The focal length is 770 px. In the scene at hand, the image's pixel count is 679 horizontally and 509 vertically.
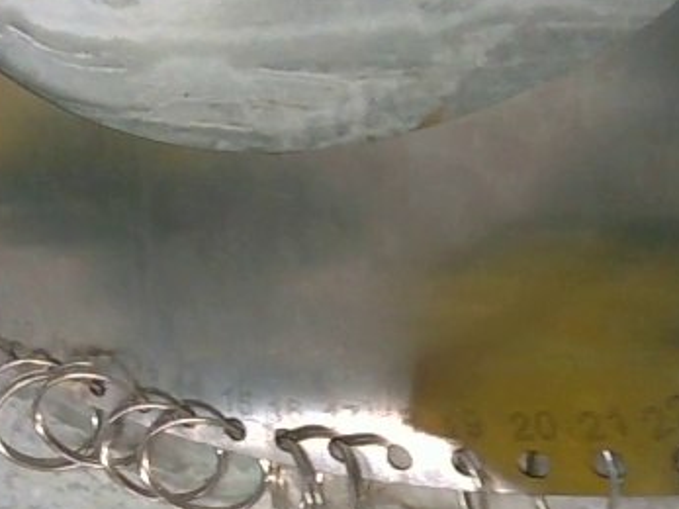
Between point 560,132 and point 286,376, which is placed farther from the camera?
point 286,376

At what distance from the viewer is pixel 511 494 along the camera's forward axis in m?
0.11

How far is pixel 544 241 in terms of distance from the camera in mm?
101

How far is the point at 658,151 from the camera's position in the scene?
0.09 m

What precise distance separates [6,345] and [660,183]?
0.387 ft

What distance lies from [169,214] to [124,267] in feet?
0.05

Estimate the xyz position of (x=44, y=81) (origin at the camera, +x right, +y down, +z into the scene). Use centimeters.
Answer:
(-5.0, -2.9, 12.7)

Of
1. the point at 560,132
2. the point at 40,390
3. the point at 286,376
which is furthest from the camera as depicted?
the point at 40,390

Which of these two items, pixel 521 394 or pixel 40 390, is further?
pixel 40 390

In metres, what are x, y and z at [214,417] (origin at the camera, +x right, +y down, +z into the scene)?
(-0.021, 0.028, 0.128)

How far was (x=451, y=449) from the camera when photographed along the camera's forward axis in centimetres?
11.3

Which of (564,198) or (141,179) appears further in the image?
(141,179)

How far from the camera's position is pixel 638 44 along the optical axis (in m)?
0.09

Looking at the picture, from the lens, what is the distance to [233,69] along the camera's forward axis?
113mm

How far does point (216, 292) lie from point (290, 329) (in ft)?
0.05

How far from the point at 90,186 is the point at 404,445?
67mm

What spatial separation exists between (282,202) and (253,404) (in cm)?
3.4

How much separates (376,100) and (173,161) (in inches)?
1.36

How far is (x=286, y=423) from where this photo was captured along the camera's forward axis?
12.2 cm

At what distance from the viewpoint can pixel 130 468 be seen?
0.464 ft

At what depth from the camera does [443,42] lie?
0.10 metres

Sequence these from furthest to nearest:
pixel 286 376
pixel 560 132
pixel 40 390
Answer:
pixel 40 390
pixel 286 376
pixel 560 132

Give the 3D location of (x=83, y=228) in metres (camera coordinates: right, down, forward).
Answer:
(-0.045, -0.005, 0.130)
